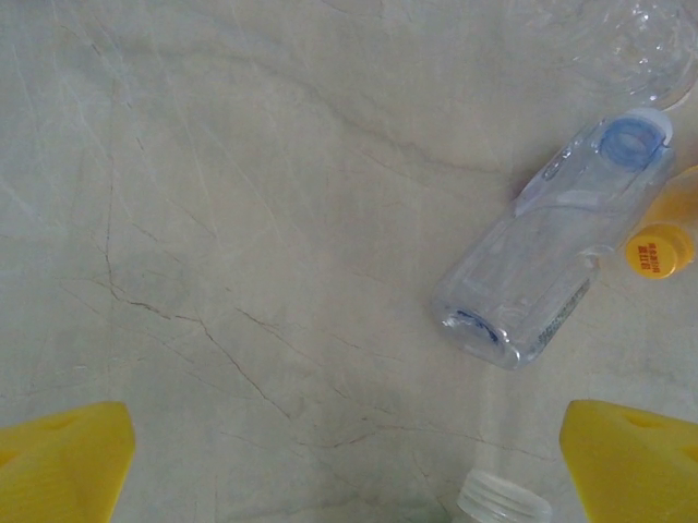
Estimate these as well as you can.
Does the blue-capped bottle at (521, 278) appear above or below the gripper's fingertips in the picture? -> above
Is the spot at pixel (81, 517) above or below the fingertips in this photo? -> below
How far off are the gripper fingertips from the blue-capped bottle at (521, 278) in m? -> 0.129
